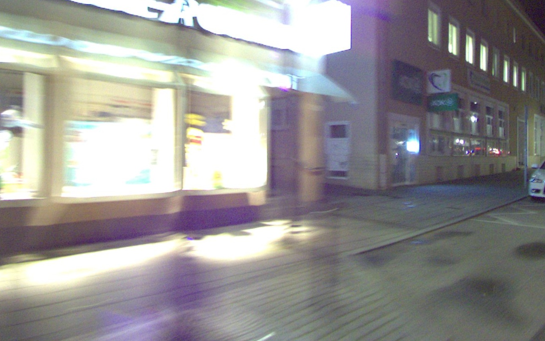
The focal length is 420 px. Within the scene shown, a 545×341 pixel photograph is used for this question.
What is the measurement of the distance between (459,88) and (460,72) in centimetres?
81

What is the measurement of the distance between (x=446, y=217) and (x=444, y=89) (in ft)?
33.6

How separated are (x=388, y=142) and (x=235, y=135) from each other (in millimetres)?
9351

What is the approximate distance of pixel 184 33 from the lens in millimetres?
2809

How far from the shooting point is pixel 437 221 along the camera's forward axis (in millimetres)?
9039

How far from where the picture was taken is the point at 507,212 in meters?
10.8

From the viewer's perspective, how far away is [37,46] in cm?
530

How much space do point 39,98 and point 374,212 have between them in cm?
839

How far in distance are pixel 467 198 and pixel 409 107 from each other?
5.20 metres

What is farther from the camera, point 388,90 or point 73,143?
point 388,90

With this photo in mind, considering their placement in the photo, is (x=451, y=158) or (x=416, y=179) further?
(x=451, y=158)

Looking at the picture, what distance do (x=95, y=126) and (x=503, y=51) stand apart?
27.5m

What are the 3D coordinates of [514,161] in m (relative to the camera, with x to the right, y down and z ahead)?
(16.59, -0.66, 30.70)

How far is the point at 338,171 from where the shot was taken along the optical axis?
19300mm

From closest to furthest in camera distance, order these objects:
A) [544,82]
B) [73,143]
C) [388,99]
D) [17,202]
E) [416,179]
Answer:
[17,202], [73,143], [388,99], [416,179], [544,82]

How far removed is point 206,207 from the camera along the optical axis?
7.67 meters

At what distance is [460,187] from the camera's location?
1634cm

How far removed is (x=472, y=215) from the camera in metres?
10.2

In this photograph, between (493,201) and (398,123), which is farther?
(398,123)

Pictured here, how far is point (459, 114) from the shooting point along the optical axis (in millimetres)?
23647

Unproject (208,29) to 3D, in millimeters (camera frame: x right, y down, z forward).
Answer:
(-433, -917, 2753)

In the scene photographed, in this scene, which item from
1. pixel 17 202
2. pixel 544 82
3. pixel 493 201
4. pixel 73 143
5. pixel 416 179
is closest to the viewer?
pixel 17 202

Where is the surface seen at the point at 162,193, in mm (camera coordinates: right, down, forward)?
(-1796, 358, 6663)
